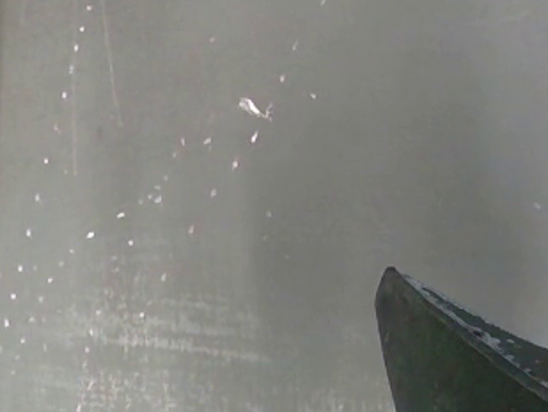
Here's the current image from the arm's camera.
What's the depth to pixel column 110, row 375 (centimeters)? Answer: about 26 cm
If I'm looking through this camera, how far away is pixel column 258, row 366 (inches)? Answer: about 9 in
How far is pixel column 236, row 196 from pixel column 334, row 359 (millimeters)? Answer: about 65 mm
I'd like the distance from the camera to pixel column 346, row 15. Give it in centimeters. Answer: about 24 cm
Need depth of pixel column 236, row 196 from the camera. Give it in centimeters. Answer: about 25 cm
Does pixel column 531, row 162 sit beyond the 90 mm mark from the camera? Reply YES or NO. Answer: YES
